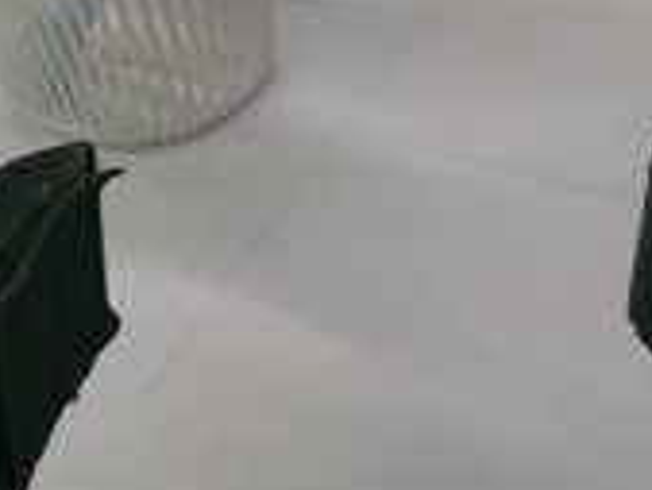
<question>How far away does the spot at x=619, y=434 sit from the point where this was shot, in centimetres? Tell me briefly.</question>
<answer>The z-distance from the camera to the spot at x=619, y=434 is 23.2 centimetres.</answer>
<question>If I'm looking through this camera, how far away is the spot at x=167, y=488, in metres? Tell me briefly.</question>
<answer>The depth of the spot at x=167, y=488 is 0.237 metres.</answer>
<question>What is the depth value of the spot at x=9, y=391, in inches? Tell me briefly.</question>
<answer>In camera coordinates, the spot at x=9, y=391 has a depth of 2.9 inches.</answer>
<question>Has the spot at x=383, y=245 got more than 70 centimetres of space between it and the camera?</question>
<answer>No</answer>
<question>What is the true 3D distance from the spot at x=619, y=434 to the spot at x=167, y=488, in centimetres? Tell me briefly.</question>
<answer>Straight-line distance, the spot at x=619, y=434 to the spot at x=167, y=488: 12.4 centimetres.</answer>
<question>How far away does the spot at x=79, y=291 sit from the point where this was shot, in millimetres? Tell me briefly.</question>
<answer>The camera sees the spot at x=79, y=291 at a depth of 90 millimetres.</answer>
